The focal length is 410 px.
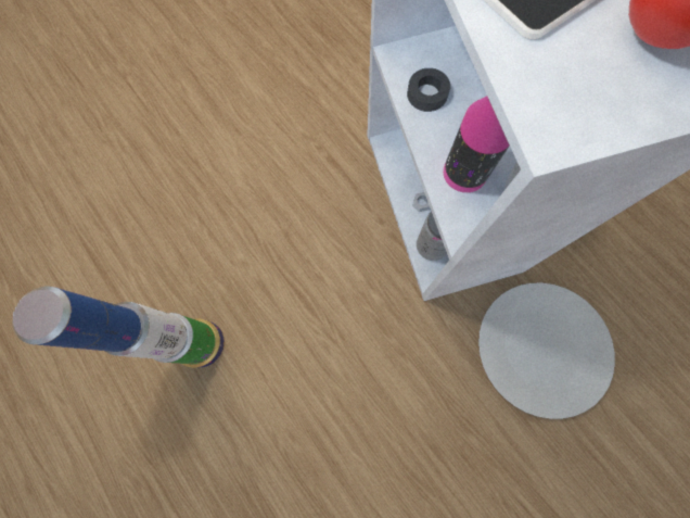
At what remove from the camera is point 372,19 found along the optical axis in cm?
56.8

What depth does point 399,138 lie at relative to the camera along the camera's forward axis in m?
0.841

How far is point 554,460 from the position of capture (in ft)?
2.232

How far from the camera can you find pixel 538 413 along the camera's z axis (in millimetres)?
685

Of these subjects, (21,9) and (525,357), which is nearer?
(525,357)

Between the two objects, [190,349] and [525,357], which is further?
[525,357]

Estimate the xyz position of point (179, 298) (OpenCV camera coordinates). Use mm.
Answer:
(-316, 74, 777)

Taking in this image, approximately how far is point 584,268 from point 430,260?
0.959 ft

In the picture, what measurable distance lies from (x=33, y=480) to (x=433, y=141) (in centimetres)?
86.3

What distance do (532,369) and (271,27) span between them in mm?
915

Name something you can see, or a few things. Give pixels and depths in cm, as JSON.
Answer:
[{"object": "plate", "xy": [547, 351], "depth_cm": 72.4}, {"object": "bottle", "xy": [475, 148], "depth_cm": 44.3}, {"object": "can", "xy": [74, 321], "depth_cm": 37.6}]

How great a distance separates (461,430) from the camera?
2.289ft

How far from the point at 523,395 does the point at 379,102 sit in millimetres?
575

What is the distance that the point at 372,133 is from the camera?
831mm

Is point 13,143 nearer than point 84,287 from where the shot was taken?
No

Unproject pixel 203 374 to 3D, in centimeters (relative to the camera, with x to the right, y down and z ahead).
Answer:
(-25.6, 20.8, 73.8)

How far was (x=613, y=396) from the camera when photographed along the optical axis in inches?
27.72

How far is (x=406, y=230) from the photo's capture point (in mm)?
786
